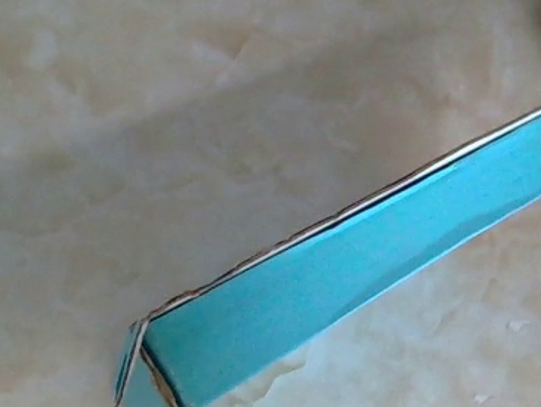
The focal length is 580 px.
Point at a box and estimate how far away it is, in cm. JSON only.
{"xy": [379, 261], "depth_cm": 17.9}
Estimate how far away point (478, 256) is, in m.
0.353
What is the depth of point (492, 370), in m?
0.332
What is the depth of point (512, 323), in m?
0.345
